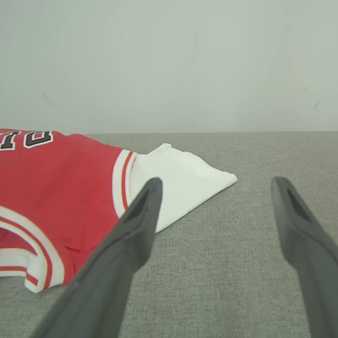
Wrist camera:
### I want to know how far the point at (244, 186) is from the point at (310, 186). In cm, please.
7.6

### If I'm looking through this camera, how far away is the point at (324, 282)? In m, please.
0.062

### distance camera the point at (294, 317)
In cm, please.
17.1

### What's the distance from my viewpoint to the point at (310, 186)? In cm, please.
28.0

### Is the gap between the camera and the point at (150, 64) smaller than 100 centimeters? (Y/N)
Y

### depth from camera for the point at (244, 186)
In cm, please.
29.1

